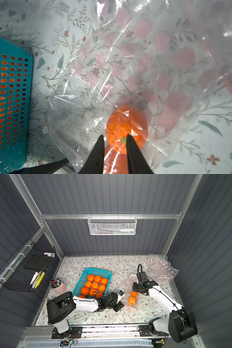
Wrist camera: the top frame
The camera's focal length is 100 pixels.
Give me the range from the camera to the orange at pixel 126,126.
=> Approximately 14.2 centimeters.
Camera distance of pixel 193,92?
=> Approximately 15.1 centimeters.
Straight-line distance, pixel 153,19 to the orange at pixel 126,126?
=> Approximately 16.9 centimeters.
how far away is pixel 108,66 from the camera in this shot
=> Approximately 18.8 centimeters.
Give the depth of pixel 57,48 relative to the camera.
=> Approximately 22.2 centimeters.
